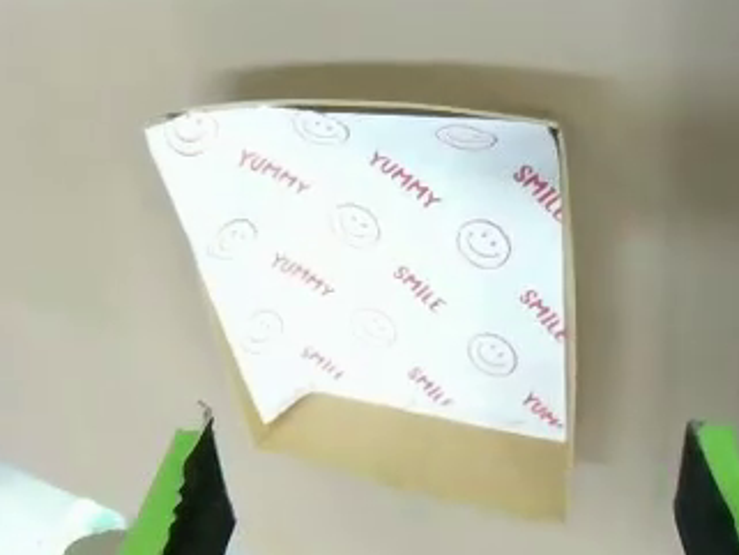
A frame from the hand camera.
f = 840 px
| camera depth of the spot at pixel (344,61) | 251 mm |
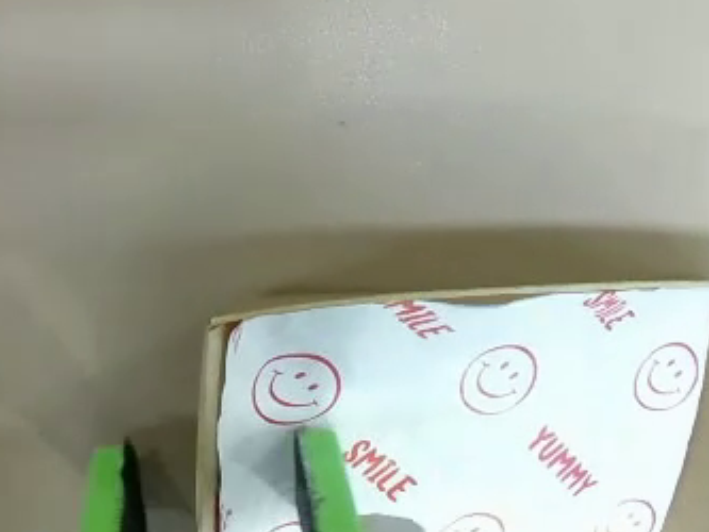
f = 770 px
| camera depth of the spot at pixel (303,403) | 160 mm |
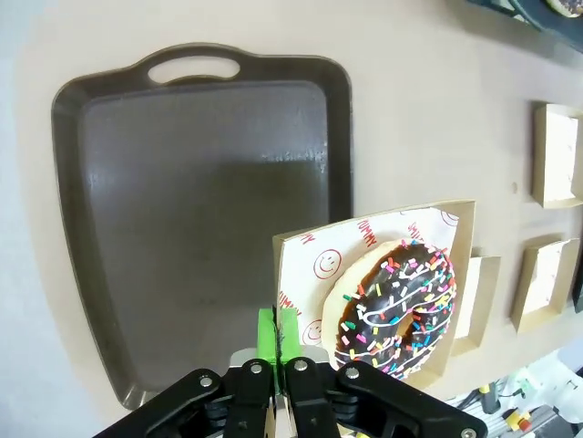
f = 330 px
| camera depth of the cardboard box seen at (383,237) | 168 mm |
